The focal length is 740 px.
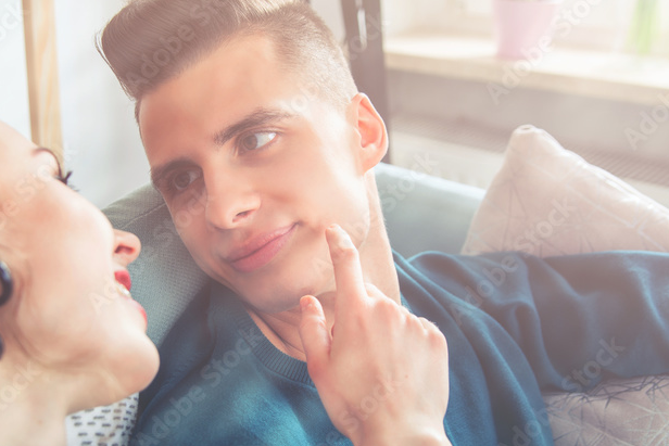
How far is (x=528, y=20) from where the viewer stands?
149cm

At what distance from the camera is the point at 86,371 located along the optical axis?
391 mm

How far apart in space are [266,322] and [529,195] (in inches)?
18.5

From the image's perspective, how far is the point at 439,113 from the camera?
5.87ft

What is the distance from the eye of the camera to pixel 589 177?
2.99 ft

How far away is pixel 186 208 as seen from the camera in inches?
21.0

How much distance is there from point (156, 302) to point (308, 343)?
15 cm

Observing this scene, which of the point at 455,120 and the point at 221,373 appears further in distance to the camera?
the point at 455,120

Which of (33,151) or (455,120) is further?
(455,120)

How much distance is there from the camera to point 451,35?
1749 mm

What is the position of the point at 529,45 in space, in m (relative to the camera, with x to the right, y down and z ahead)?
(0.38, -0.35, 1.52)

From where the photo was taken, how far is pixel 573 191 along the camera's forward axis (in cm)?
91

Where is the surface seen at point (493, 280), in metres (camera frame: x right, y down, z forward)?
(0.17, 0.06, 0.81)

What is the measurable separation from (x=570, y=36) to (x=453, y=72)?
291mm

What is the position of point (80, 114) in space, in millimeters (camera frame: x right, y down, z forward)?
(-268, -115, 765)

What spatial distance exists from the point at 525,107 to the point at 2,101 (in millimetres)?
1216

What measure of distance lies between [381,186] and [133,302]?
670mm

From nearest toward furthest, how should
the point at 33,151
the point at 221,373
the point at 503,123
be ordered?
1. the point at 33,151
2. the point at 221,373
3. the point at 503,123

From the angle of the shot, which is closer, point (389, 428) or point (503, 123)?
point (389, 428)

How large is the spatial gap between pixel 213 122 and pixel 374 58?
2.27 ft

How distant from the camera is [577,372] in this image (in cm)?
75

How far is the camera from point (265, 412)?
0.48m

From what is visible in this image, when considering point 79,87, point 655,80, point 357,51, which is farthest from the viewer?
point 655,80
